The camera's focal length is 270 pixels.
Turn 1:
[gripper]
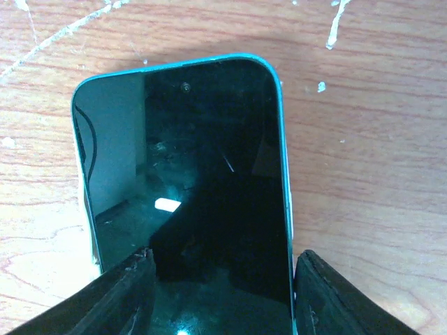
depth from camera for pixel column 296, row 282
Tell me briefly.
Pixel column 296, row 282 is at a depth of 0.093 metres.

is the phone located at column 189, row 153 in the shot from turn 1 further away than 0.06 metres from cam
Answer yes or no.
Yes

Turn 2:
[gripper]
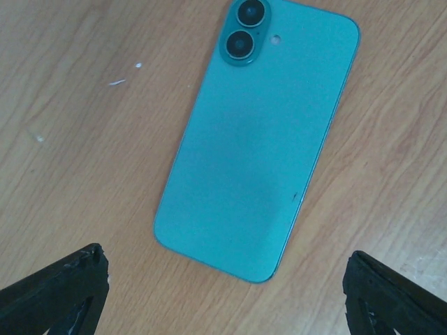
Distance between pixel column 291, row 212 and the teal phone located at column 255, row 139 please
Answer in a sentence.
As the crow flies, pixel column 291, row 212 to the teal phone located at column 255, row 139 is 0.043 metres.

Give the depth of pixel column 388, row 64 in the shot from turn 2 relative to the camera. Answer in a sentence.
The range from the camera to pixel column 388, row 64 in the shot from turn 2 is 0.143 metres.

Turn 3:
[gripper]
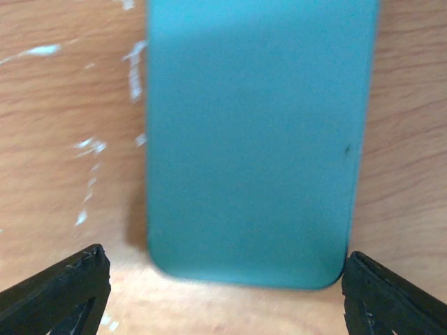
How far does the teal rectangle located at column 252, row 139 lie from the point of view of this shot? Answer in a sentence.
From where the picture was taken, the teal rectangle located at column 252, row 139 is about 0.090 metres away.

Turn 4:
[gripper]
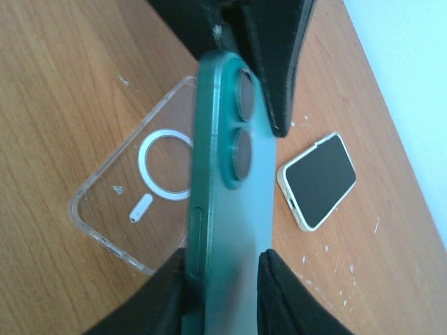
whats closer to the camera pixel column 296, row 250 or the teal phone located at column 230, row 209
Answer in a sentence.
Looking at pixel column 296, row 250 and the teal phone located at column 230, row 209, the camera sits closer to the teal phone located at column 230, row 209.

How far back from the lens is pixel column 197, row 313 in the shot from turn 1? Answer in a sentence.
Measured from the camera, pixel column 197, row 313 in the shot from turn 1 is 0.101 metres away.

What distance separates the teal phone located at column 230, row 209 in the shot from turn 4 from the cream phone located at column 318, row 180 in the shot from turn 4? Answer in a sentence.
A string stretched from the teal phone located at column 230, row 209 in the shot from turn 4 to the cream phone located at column 318, row 180 in the shot from turn 4 would measure 0.250 metres.

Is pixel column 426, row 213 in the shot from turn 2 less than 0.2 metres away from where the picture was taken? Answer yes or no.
Yes

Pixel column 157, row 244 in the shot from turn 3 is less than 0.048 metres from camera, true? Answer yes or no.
No

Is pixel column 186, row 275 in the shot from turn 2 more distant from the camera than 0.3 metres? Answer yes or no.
No

